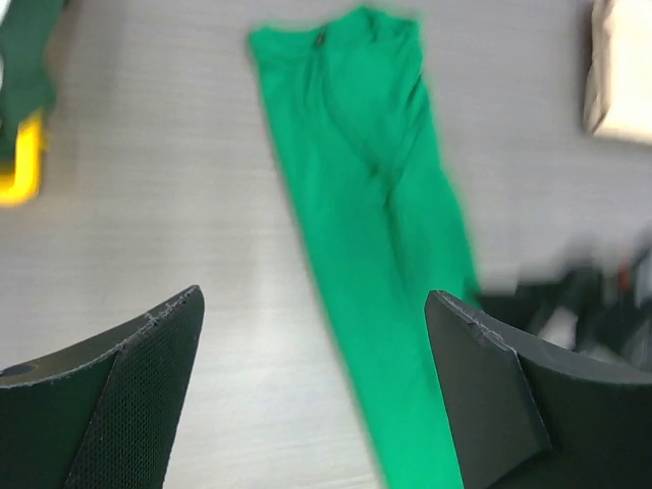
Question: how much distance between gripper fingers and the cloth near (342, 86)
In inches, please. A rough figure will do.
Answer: approx. 16 inches

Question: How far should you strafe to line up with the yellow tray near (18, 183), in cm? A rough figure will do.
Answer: left 25 centimeters

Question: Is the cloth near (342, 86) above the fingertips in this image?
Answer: yes

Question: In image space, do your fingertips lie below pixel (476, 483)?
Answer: no

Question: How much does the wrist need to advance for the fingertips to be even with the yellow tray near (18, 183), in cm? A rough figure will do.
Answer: approx. 17 centimeters

